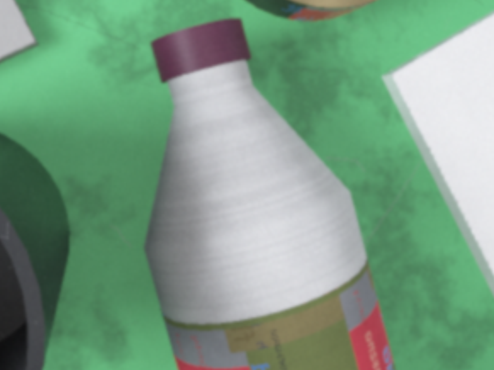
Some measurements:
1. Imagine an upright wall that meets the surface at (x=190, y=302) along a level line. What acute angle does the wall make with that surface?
40°
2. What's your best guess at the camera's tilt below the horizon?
76°
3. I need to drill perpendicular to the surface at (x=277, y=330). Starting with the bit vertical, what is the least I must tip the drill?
11°
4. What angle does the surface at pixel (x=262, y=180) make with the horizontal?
28°
